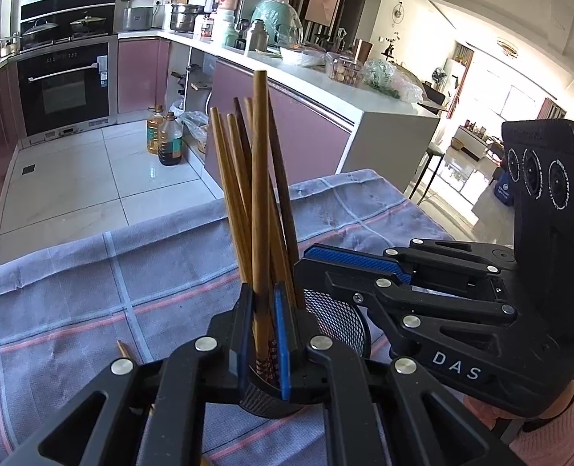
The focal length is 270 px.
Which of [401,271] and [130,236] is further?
[130,236]

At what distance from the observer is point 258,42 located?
41.37 inches

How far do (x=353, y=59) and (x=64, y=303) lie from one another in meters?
1.130

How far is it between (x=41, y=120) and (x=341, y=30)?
277.6 centimetres

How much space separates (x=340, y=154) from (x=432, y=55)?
5.777 metres

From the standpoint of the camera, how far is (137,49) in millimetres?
1491

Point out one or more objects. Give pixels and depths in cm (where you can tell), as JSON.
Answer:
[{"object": "black mesh holder", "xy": [338, 318]}, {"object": "blue-grey cloth", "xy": [60, 311], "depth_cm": 18.6}, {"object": "pink sleeve", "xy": [563, 435]}]

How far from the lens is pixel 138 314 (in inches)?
8.72

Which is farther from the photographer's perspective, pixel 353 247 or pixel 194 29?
pixel 194 29

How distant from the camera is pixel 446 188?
2.959 m

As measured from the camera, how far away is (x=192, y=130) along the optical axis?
147.0cm

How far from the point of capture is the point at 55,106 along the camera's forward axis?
4.396ft

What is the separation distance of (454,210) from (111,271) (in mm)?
3117

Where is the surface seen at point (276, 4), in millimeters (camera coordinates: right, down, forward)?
(-29, -1297, 1155)

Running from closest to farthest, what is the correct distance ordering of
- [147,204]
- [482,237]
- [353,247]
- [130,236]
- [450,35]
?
[130,236] → [353,247] → [147,204] → [482,237] → [450,35]

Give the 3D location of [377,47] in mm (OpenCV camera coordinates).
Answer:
(1569, -3013, 3578)

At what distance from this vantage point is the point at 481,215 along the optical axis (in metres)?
2.658

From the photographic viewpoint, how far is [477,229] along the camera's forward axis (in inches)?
94.33
